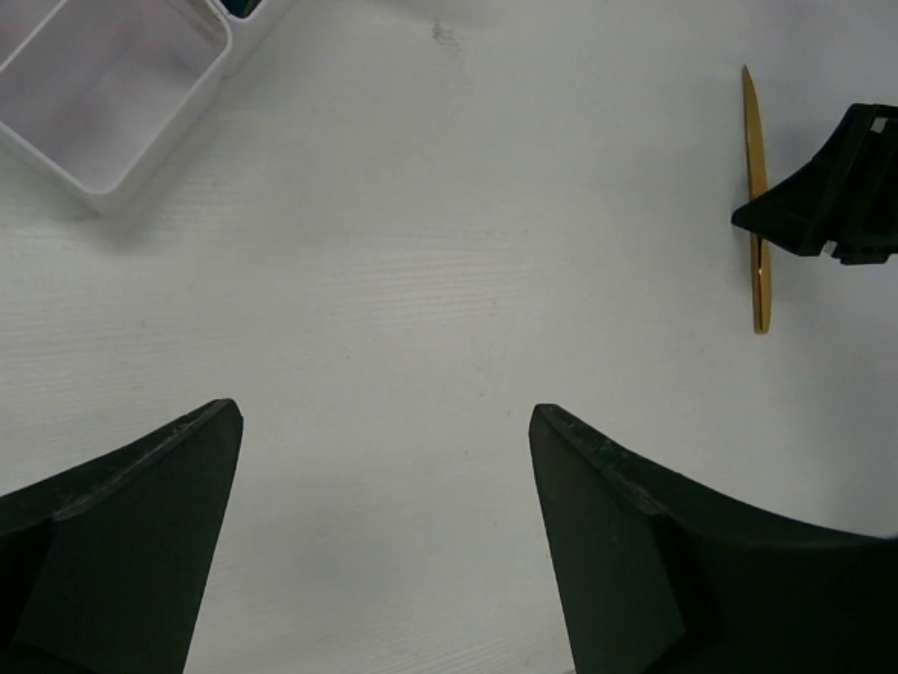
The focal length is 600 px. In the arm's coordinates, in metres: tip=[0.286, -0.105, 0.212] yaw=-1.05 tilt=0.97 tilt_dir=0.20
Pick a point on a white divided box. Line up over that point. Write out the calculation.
White divided box: pixel (87, 70)
Going straight down, the gripper lands at: (248, 380)
Offset right in the picture ≈ -0.080 m
Offset up in the picture ≈ 0.143 m
Picture right, in the arm's axes = (cos(yaw), sin(yaw)) = (cos(-1.05), sin(-1.05)) = (0.498, -0.867)
Picture up, in the arm's axes = (-sin(yaw), cos(yaw)) = (0.867, 0.498)
Move = offset right × picture right + offset up × picture up = -0.080 × (0.498, -0.867) + 0.143 × (0.867, 0.498) = (0.084, 0.141) m
Goal = tip + move = (0.286, -0.105) + (0.084, 0.141) = (0.370, 0.036) m
Distance to move = √(0.084² + 0.141²) = 0.164 m
Lined up before moving (within 0.02 m)? 0.164 ≥ 0.02, so no
